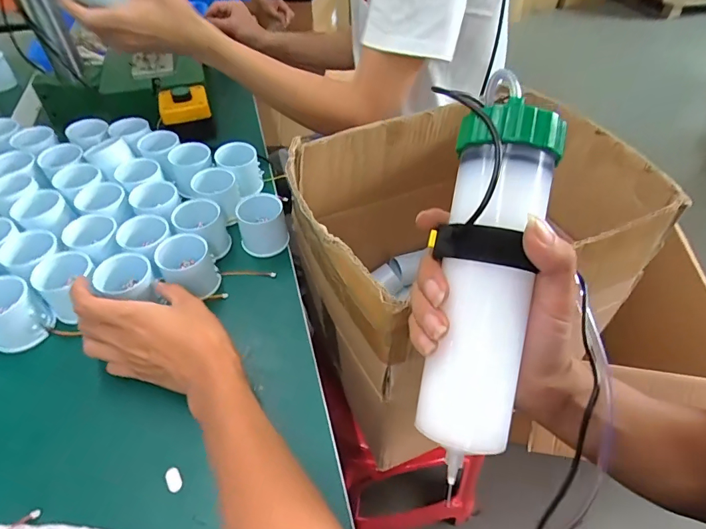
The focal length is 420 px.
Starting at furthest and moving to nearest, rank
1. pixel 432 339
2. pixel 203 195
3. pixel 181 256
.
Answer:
pixel 203 195
pixel 181 256
pixel 432 339

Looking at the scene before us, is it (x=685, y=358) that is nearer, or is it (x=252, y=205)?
(x=252, y=205)

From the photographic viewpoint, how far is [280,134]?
52.69 inches

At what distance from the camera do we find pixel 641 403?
1.009 ft

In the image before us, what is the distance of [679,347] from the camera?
699mm

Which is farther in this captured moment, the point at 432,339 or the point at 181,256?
the point at 181,256

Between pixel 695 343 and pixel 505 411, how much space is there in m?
0.662

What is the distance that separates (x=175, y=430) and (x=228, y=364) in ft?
0.262

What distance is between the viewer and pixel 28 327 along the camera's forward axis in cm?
39.6

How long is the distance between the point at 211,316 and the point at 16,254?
23.3cm

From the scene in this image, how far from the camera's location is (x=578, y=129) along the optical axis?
1.583 feet

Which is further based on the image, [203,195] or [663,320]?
[663,320]

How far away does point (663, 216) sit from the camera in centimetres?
38.3

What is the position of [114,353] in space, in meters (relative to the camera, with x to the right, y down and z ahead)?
(-0.199, 0.075, 0.351)

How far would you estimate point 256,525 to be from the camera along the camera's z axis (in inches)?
8.24

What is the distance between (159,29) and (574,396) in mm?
548

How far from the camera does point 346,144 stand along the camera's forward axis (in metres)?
0.494

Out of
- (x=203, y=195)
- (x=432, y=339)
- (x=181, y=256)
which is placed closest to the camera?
(x=432, y=339)

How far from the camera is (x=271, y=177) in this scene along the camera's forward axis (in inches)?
22.87

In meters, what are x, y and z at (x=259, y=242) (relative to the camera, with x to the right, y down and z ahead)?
(-0.107, -0.025, 0.483)

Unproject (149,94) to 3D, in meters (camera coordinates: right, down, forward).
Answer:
(-0.312, -0.262, 0.646)

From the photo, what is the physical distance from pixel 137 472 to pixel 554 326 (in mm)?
328

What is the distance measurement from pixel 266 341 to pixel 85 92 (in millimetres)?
516
